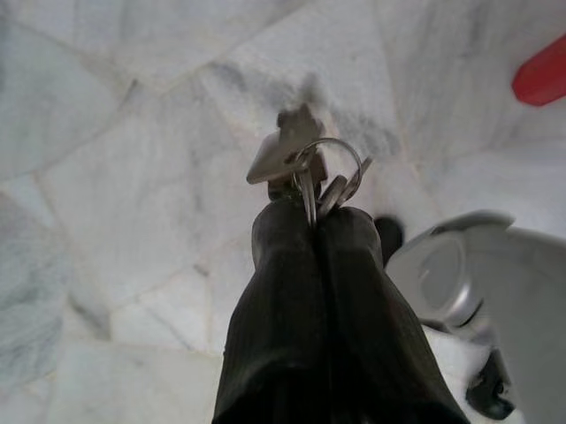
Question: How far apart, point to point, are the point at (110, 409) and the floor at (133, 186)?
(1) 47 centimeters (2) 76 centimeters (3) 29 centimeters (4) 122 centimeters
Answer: (1) 47 centimeters

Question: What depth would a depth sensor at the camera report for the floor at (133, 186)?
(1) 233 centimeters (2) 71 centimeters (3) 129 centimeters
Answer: (2) 71 centimeters

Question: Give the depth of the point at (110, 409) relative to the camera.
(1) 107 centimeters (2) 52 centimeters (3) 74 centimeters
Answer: (3) 74 centimeters

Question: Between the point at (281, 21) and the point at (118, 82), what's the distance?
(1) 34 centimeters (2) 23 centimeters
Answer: (1) 34 centimeters

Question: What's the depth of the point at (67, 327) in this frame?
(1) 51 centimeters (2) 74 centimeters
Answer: (2) 74 centimeters

